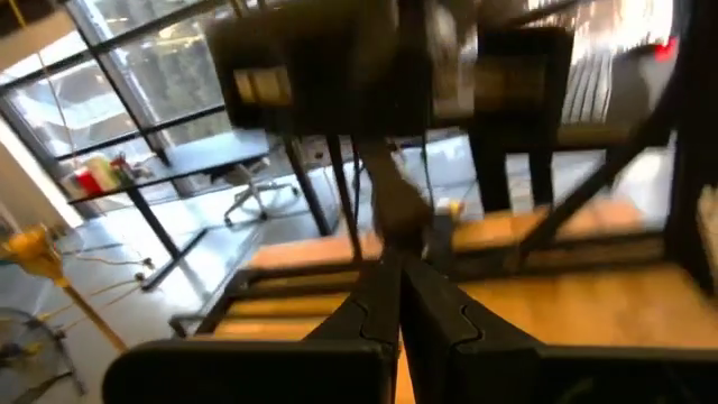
viewer distance to the point at 159,288:
2.59 m
viewer distance to the point at 674,262:
0.47 m
viewer distance to the point at 504,268:
0.53 m
viewer distance to the point at 107,321:
2.42 m
viewer distance to the point at 194,201:
4.00 m
viewer distance to the point at 625,342:
0.41 m
lens-to-point at 61,352 distance:
1.86 m
